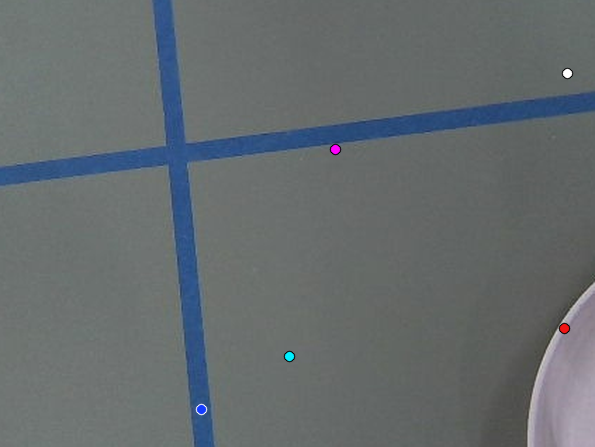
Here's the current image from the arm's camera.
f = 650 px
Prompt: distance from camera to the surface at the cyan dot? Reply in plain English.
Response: 13.0 inches or so.

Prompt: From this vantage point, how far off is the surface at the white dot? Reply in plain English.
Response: I'd estimate 13.1 inches.

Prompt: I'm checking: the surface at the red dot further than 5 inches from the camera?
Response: yes

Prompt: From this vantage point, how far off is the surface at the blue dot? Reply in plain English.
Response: 13.0 inches, roughly.

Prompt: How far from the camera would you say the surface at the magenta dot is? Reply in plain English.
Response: That's 13.3 inches.

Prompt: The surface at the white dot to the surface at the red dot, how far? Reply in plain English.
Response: Straight line: 5.2 inches.

